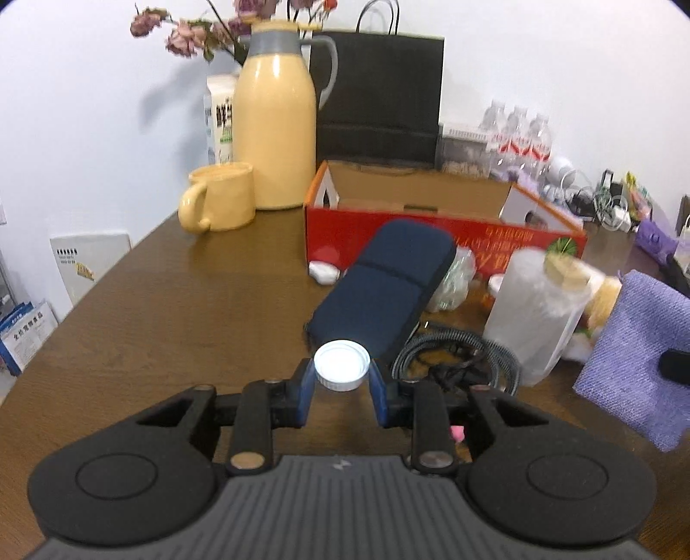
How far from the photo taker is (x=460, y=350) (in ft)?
0.749

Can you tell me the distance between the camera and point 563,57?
505 mm

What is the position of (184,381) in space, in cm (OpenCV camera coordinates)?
(-11.3, 6.7, 20.1)

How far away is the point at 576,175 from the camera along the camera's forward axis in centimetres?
64.1

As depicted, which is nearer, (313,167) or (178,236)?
(178,236)

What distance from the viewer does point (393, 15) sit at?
19.97 inches

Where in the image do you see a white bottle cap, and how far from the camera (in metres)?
(342,364), 0.144 metres

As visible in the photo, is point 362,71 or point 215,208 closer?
point 215,208

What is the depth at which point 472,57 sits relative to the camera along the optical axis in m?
0.549

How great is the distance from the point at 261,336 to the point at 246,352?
0.021 m

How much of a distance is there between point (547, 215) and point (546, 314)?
0.284m

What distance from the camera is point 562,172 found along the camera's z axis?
2.004 feet

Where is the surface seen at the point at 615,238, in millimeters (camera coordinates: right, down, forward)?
(627, -113, 538)

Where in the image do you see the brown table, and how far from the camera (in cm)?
(173, 310), 26.9 cm

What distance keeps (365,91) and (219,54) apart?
370mm

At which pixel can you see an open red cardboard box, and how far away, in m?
[475, 234], 0.302 m

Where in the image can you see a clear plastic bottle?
[535, 310]

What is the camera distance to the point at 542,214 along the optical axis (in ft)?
1.293

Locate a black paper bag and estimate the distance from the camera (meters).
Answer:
(380, 95), 0.528 meters

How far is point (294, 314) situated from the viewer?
0.273m

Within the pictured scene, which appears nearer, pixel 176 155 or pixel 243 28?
pixel 243 28

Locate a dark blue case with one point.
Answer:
(388,280)

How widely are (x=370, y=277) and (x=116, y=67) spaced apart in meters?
0.897
